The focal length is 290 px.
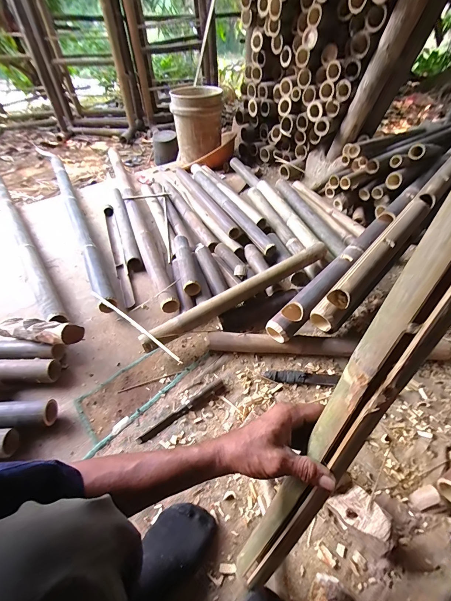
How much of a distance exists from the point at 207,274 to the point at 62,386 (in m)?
0.525

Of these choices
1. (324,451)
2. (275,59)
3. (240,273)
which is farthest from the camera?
(275,59)

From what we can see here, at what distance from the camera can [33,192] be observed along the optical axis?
1.953 meters

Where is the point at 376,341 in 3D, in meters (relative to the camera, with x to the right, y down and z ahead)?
(0.141, 0.038, 0.267)

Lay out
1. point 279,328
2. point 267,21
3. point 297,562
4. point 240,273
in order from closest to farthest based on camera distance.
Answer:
point 297,562, point 279,328, point 240,273, point 267,21

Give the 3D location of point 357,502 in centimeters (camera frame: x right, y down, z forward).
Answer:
(25.0, 38.4, 54.5)

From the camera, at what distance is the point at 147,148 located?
238.1 cm

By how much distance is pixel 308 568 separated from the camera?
51.5 centimetres

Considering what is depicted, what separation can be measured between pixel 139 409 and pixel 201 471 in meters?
0.421

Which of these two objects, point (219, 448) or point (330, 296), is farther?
point (330, 296)

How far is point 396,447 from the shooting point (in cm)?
64.3

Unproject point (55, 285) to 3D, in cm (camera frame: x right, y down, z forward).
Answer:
(-61.1, -5.4, 103.0)

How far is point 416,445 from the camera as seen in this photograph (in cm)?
64.1

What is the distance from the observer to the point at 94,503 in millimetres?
237

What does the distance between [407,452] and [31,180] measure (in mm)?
2464

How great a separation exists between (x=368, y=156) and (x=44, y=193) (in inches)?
79.65

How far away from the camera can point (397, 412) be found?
70.0cm

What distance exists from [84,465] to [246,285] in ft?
2.033

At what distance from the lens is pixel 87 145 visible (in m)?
2.368

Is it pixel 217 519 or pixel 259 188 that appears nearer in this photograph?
pixel 217 519

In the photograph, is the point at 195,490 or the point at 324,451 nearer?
the point at 324,451

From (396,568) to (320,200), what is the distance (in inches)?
49.80

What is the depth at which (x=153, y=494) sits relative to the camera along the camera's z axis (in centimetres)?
34.5
